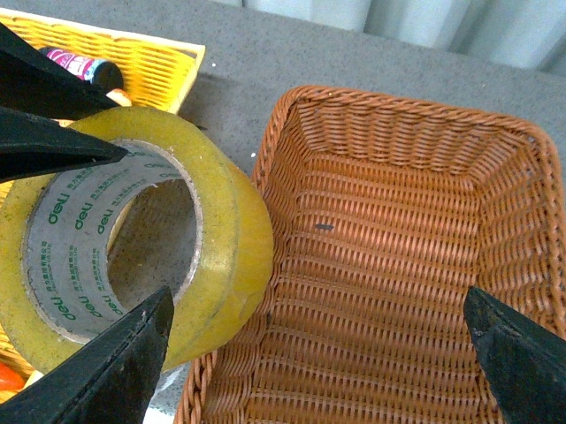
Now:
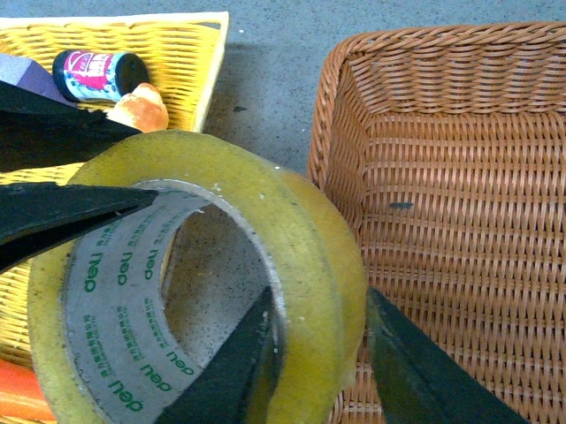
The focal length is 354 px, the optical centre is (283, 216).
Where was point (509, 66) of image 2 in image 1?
[417, 132]
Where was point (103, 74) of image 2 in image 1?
[81, 74]
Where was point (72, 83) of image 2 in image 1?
hidden
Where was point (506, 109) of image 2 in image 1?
[414, 164]
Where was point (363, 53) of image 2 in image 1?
[310, 100]
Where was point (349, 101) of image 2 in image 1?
[294, 136]
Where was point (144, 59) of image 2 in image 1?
[122, 70]
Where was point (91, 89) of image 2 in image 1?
hidden
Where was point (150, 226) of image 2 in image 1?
[114, 190]
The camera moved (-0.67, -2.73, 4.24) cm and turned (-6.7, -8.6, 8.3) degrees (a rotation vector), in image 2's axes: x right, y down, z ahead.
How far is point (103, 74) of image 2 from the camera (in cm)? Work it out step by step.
In image 1: (81, 74)
Lens distortion: small
With the camera's turn undone = (81, 74) rotated by (6.7, 8.6, -8.3) degrees = (118, 63)
Parallax in x = 118 - 103 = 15 px
Pixels from centre = 118 - 283 = -165 px
Depth = (focal length × move right - pixels from centre × move ahead) / parallax = (354 × (-0.67) - (-165) × 4.24) / 15 = (-237.18 - (-699.6)) / 15 = 462.42 / 15 = 30.8 cm
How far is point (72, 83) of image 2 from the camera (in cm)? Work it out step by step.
In image 1: hidden, so can't triangulate
Depth by eye ≈ 33.1 cm
